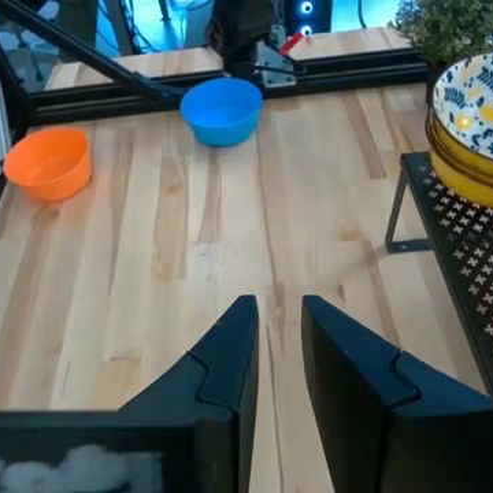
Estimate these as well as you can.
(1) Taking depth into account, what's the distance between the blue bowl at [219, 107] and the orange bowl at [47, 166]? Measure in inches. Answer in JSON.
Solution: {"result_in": 10.6}
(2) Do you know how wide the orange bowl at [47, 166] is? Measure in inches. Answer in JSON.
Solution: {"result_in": 4.7}
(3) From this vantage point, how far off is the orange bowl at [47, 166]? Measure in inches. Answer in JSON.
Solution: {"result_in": 25.4}
